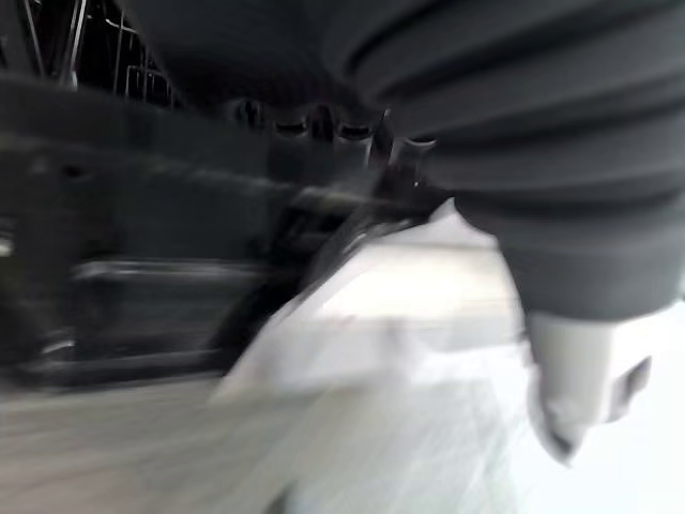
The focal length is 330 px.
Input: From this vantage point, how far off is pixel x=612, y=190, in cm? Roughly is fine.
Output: around 6 cm
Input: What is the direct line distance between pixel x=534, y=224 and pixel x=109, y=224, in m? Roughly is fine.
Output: around 0.16 m
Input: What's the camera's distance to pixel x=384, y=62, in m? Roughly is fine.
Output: around 0.06 m
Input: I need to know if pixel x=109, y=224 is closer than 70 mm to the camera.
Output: no
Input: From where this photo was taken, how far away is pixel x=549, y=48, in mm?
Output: around 78 mm
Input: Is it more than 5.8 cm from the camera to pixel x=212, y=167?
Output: yes
